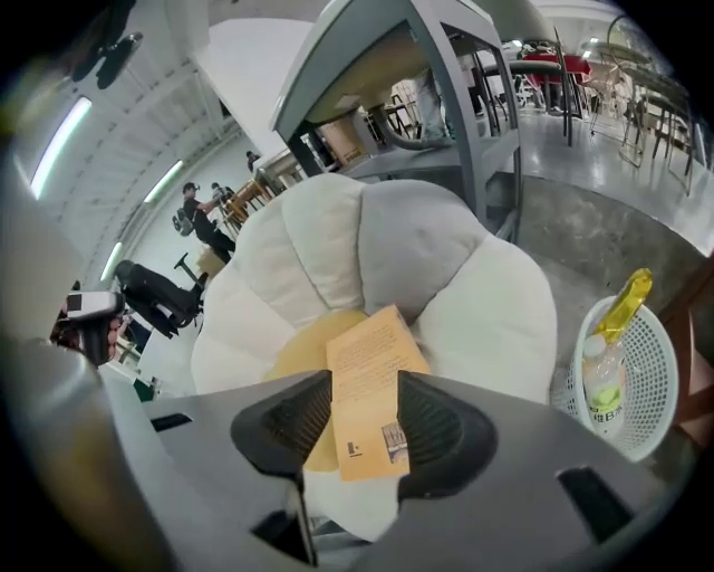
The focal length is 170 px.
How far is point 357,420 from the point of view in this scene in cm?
19.4

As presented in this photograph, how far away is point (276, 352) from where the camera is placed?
0.452 metres

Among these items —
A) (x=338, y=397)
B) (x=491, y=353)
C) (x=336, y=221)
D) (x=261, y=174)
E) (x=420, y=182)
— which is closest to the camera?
(x=491, y=353)

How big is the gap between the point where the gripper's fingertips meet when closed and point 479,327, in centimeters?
17.4

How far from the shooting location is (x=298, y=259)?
17.03 inches

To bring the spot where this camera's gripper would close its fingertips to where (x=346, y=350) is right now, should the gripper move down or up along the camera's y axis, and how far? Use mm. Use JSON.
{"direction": "down", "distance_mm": 61}

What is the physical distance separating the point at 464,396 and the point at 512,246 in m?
0.247

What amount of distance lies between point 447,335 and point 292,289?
396 millimetres

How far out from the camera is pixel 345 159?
1785 mm

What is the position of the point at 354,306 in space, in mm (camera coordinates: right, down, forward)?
(-19, 54, 443)

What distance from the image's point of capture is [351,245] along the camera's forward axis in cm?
37.0

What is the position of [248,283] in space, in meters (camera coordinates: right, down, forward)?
(-0.347, -0.010, 0.459)

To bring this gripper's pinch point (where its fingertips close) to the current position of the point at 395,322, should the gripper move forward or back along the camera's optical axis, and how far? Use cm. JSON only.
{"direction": "forward", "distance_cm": 16.5}

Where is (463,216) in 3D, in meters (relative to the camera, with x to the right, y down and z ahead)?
(0.160, -0.110, 0.228)

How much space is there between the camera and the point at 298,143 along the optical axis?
20.69 inches

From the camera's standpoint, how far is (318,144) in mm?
1738

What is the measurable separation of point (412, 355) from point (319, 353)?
0.253m

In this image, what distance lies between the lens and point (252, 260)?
1.433 ft

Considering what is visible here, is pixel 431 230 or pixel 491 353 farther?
pixel 431 230

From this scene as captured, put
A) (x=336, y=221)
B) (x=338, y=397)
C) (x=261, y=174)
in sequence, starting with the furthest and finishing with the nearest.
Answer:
(x=261, y=174)
(x=336, y=221)
(x=338, y=397)

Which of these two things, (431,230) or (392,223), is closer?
(431,230)

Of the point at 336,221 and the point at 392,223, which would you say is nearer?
the point at 392,223

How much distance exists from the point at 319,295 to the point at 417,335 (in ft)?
0.967

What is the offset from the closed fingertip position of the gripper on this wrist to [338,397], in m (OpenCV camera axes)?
(-0.028, 0.119, 0.126)

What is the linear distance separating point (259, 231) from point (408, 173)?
1.425 feet

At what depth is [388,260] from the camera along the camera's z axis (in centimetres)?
29.9

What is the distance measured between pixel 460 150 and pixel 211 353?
2.400 ft
